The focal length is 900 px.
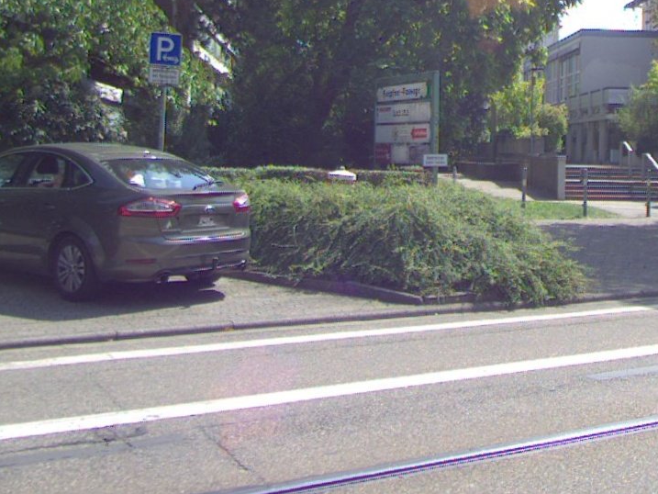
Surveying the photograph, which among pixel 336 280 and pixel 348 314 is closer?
pixel 348 314

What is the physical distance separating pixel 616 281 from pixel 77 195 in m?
6.07

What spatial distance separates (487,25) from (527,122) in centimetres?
845

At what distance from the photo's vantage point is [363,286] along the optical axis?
381 inches

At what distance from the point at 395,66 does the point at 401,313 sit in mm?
16399

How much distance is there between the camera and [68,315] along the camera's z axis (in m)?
8.16

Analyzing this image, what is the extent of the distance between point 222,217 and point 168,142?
1047cm

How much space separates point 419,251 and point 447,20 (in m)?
14.9

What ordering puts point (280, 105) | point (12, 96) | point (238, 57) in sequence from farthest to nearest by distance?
point (280, 105) → point (238, 57) → point (12, 96)

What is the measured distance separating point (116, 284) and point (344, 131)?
18.7 metres

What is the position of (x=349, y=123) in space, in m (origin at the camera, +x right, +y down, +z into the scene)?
(0.66, -3.67, 27.85)

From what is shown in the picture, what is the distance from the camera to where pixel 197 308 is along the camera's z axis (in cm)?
853

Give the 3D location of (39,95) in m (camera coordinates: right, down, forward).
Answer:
(-5.30, -2.71, 17.09)

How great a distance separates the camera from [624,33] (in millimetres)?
50899

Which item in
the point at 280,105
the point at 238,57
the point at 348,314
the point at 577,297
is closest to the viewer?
the point at 348,314

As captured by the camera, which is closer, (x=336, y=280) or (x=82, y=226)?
(x=82, y=226)

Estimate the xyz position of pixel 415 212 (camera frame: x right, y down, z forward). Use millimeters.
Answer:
(977, -371, 10048)

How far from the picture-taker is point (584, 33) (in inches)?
2002

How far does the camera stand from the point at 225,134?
2269cm

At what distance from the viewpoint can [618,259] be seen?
40.6 ft

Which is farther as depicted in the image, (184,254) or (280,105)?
(280,105)

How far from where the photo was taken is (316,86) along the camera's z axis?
2687 cm

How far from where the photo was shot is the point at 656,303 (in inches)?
358
